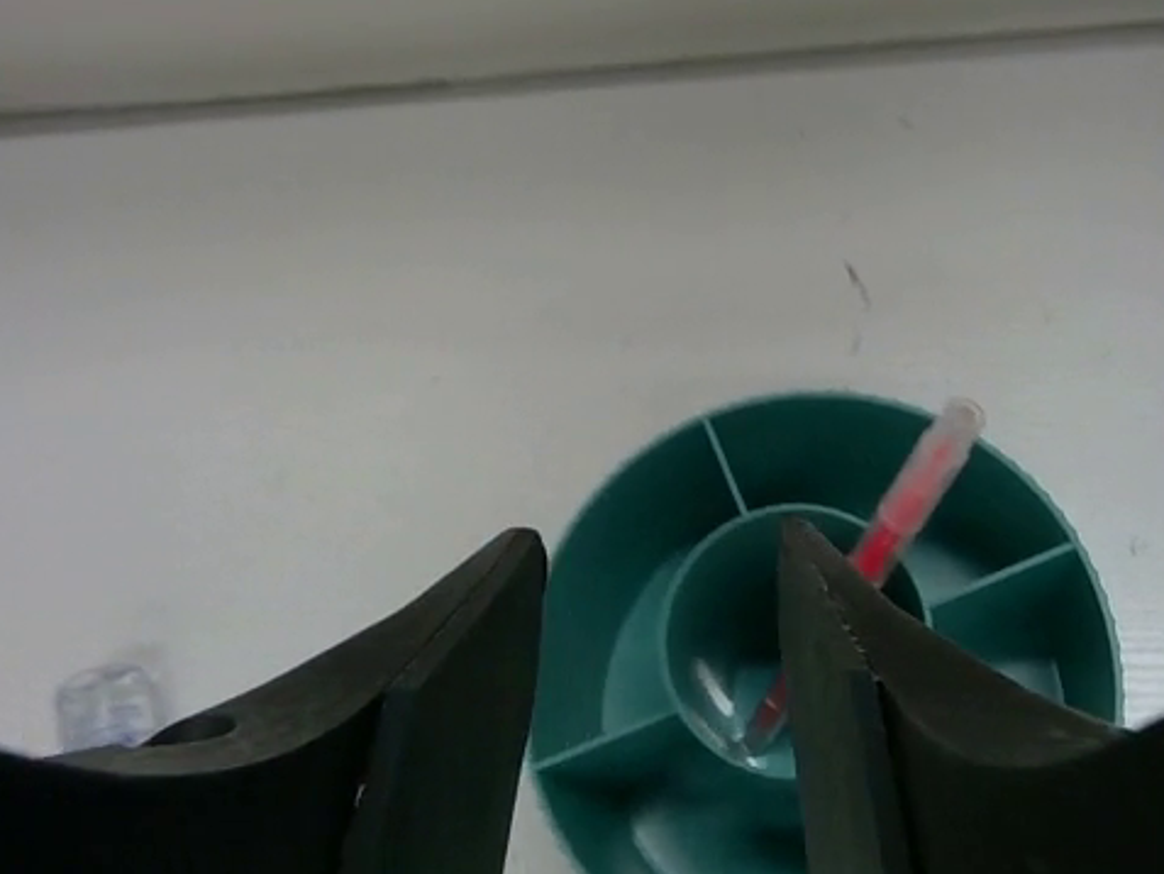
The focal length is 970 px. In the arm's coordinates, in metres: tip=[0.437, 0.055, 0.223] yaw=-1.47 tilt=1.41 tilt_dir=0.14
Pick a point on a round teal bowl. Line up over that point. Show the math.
Round teal bowl: pixel (679, 823)
Going straight down, the gripper lands at: (803, 778)
Gap right in the image ≈ -0.033 m
Gap up in the image ≈ -0.018 m
Image right, in the arm's axes = (cos(yaw), sin(yaw)) = (cos(-1.47), sin(-1.47)) = (0.101, -0.995)
Image up, in the arm's axes = (-sin(yaw), cos(yaw)) = (0.995, 0.101)
Move = gap right × image right + gap up × image up = -0.033 × (0.101, -0.995) + (-0.018) × (0.995, 0.101) = (-0.021, 0.031) m
New position = tip + move = (0.437, 0.055) + (-0.021, 0.031) = (0.416, 0.086) m
Length of the move = √((-0.021)² + 0.031²) = 0.037 m
Lined up to begin with (within 0.02 m)? 0.037 ≥ 0.02, so no
